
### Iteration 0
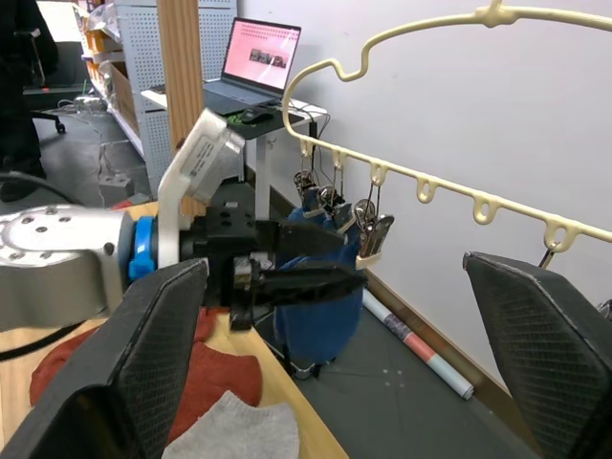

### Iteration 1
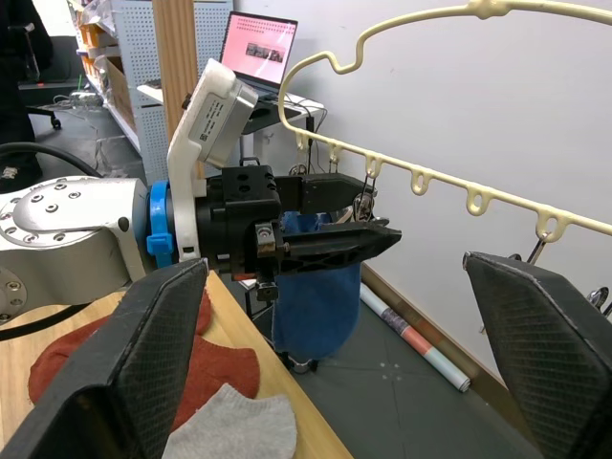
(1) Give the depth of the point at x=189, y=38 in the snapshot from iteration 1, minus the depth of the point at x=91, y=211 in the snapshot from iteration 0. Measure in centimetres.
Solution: 25.5 centimeters
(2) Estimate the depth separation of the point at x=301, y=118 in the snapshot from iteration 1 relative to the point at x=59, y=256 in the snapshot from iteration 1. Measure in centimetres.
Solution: 98.7 centimeters

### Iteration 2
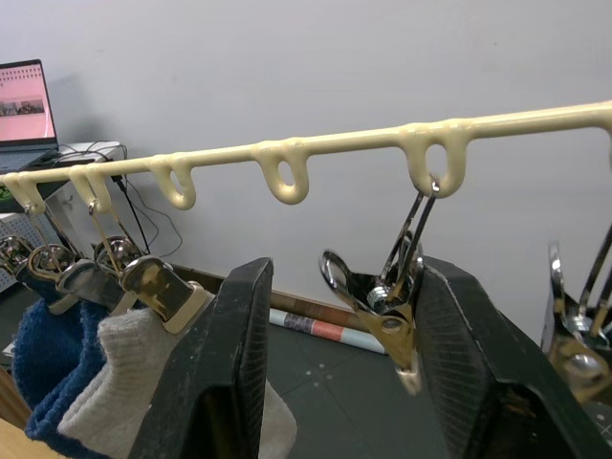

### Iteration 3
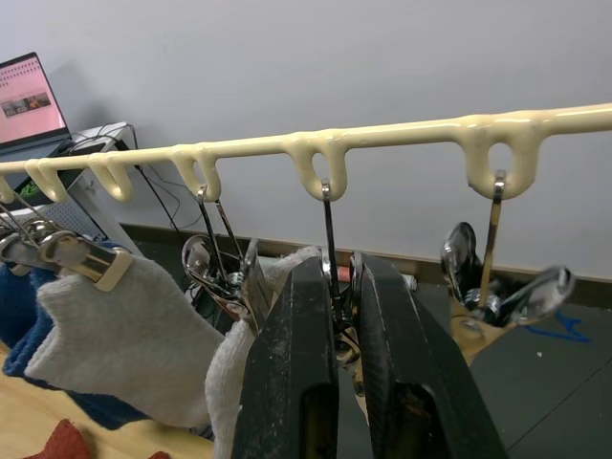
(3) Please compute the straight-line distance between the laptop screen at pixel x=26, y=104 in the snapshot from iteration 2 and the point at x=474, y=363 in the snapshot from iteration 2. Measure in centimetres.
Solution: 127.0 centimeters
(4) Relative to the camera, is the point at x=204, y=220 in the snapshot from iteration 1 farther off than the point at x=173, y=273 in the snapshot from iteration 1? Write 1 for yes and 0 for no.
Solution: 1
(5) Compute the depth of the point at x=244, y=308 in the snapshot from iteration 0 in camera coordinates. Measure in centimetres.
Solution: 20.7 centimeters
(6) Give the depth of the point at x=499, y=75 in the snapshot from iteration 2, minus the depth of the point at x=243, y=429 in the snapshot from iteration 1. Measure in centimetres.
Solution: 33.6 centimeters
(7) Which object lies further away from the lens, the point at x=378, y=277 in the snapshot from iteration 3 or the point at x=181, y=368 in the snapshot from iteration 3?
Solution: the point at x=181, y=368 in the snapshot from iteration 3
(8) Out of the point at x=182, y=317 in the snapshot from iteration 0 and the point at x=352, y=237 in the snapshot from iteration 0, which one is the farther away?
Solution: the point at x=352, y=237 in the snapshot from iteration 0
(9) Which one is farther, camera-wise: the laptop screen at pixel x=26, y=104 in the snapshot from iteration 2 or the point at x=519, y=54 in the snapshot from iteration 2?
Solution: the laptop screen at pixel x=26, y=104 in the snapshot from iteration 2
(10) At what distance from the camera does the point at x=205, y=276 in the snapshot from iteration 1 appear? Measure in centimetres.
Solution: 10.5 centimeters
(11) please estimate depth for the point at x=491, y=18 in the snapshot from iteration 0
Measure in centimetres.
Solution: 15.0 centimeters
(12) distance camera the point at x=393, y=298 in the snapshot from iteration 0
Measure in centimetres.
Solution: 129.0 centimeters
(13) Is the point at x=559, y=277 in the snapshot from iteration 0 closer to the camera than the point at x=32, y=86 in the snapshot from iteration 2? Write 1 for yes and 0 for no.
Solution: 1
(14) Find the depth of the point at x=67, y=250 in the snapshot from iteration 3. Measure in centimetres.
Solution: 16.7 centimeters
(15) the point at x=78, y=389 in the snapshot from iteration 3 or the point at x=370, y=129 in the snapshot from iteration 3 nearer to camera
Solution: the point at x=370, y=129 in the snapshot from iteration 3
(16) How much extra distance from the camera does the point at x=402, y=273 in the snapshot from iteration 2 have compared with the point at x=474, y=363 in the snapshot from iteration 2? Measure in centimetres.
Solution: 3.1 centimeters
